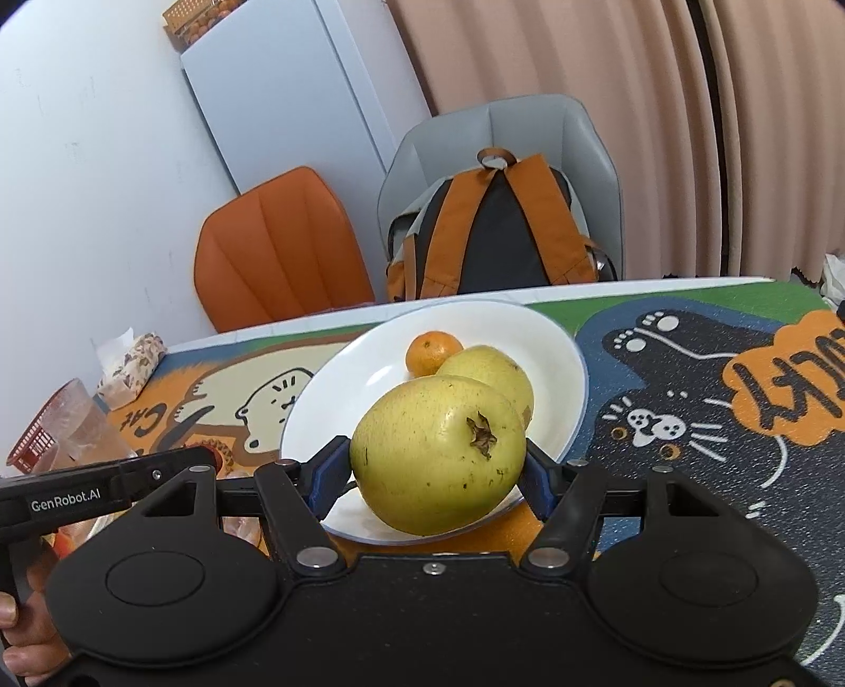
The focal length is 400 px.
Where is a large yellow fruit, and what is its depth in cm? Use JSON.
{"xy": [438, 449], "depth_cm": 10.8}
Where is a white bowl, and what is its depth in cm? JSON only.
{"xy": [368, 368], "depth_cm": 32.4}
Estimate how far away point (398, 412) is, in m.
0.12
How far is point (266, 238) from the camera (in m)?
1.00
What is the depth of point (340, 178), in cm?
98.2
